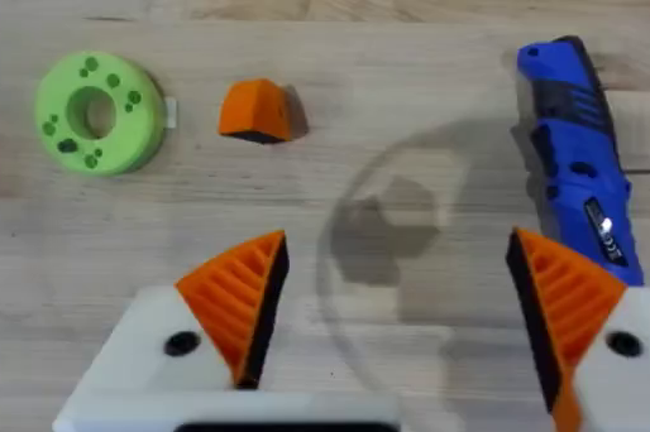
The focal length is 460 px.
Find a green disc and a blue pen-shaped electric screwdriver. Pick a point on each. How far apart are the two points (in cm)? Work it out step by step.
Green disc: at (91, 76), depth ~ 33.0 cm
Blue pen-shaped electric screwdriver: at (572, 134), depth ~ 30.2 cm
Difference across the image ~ 33.5 cm
Depth difference = 33.0 - 30.2 = 2.8 cm
Total distance = sqrt(difference across the image**2 + depth difference**2) = sqrt(33.5**2 + 2.8**2) = 33.6 cm
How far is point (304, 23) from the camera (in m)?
0.339
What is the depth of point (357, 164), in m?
0.347
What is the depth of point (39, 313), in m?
0.370
